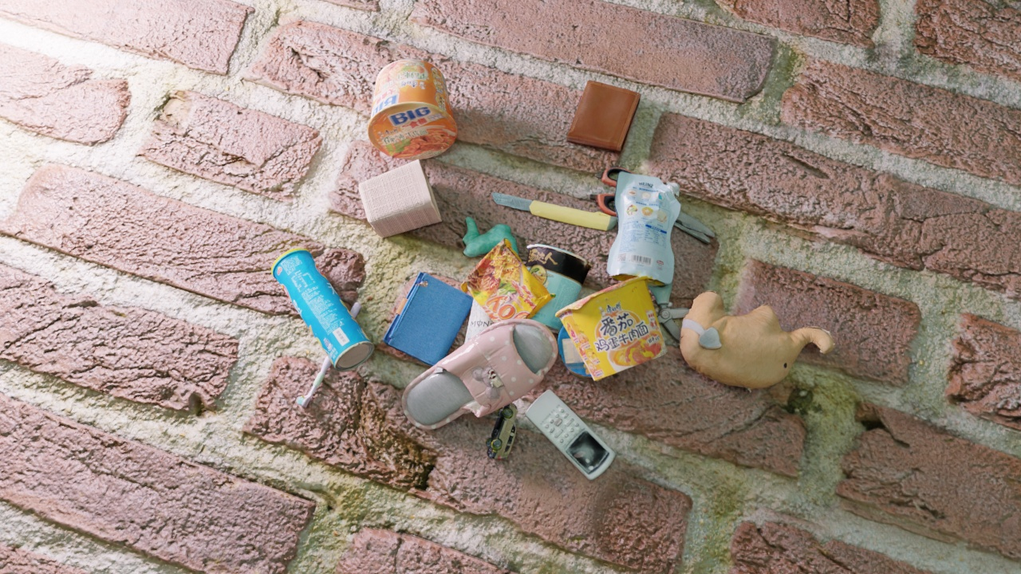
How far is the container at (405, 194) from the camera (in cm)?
122.3
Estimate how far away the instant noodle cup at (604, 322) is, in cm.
101.0
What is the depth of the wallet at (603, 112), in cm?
128.5
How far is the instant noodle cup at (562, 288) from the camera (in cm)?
115.9
